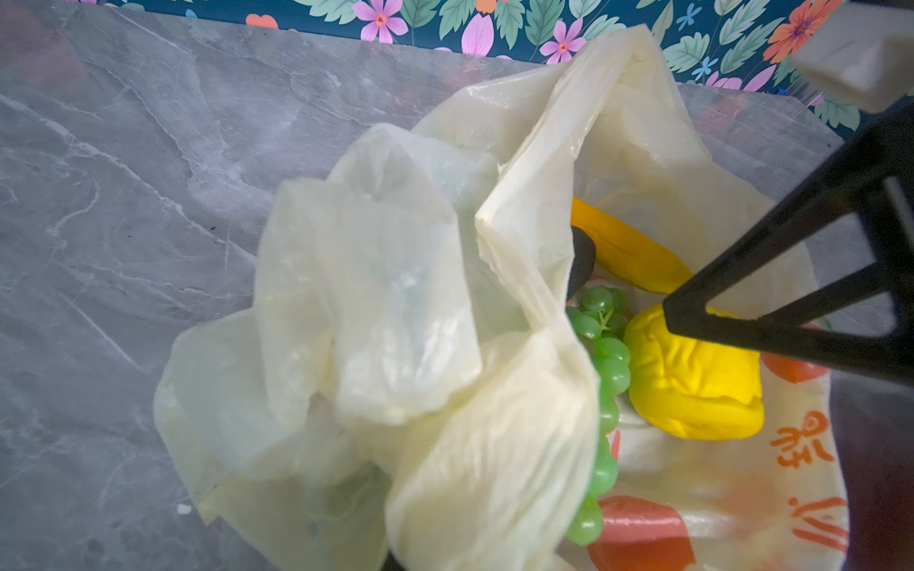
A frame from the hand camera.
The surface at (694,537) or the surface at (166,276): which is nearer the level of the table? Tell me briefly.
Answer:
It's the surface at (166,276).
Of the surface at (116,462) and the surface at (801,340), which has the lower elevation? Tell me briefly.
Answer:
It's the surface at (116,462).
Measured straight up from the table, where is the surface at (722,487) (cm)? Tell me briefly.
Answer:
Its height is 3cm.
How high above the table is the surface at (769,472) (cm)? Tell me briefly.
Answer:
Its height is 4cm.
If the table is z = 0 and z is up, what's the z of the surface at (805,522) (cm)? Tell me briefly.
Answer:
It's 5cm up.
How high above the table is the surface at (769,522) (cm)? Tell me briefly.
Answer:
Its height is 4cm.
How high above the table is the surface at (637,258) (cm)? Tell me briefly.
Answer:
Its height is 4cm.
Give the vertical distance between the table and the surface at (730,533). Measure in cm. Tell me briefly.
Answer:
It's 3cm up.
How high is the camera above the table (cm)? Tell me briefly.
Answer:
It's 18cm up.
